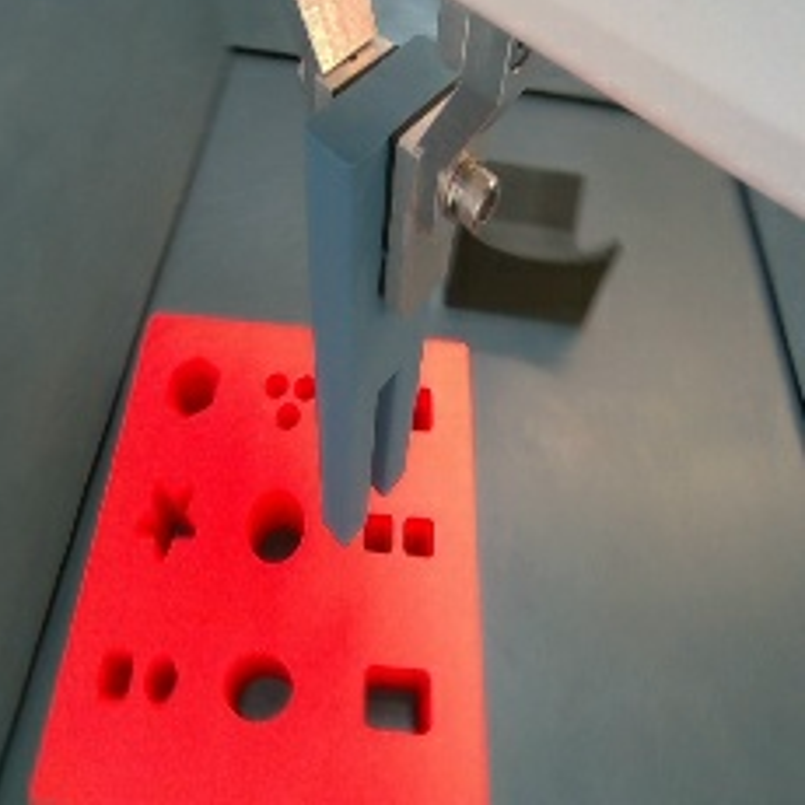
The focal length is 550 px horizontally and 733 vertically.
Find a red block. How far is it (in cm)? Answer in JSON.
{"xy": [225, 645], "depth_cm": 30.1}
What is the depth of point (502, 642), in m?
0.354
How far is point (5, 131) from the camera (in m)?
0.374
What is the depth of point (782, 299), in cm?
47.1
